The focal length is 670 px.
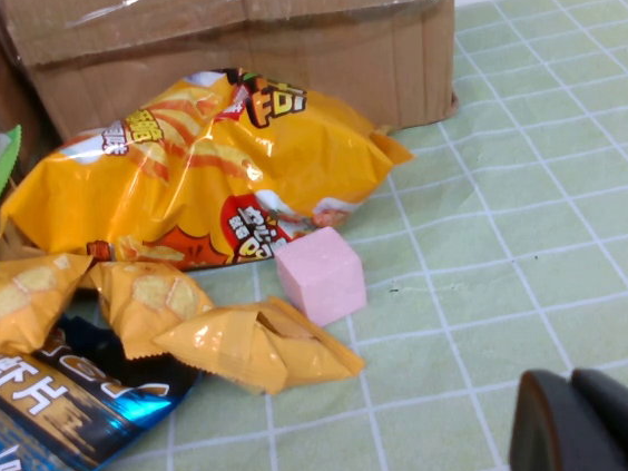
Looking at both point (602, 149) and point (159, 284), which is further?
point (602, 149)

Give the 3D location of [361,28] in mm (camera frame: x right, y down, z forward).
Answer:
(29, -128, 419)

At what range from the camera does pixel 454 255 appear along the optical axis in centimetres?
38.2

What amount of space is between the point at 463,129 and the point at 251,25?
0.522 ft

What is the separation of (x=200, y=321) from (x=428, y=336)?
115 millimetres

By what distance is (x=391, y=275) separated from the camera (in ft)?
1.235

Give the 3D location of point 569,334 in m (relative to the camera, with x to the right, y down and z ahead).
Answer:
(0.125, 0.049, 0.336)

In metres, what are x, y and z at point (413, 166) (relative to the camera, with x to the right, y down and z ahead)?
(0.065, -0.045, 0.442)

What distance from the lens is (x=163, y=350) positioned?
0.324m

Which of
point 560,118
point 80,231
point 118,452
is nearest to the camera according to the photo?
point 118,452

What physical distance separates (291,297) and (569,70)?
283 mm

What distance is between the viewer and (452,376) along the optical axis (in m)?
0.326

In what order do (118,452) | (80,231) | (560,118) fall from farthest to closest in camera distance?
1. (560,118)
2. (80,231)
3. (118,452)

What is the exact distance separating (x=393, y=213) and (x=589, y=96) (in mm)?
175

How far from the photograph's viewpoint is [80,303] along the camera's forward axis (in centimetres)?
38.5

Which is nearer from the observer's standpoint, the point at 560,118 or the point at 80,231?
the point at 80,231

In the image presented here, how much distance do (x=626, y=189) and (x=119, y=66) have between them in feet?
1.047

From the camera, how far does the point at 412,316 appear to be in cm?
35.4

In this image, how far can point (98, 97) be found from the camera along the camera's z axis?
449mm

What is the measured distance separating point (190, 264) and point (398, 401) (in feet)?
0.478

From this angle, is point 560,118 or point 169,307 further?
point 560,118

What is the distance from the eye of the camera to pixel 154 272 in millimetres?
356

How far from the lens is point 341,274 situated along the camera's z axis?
34.5cm
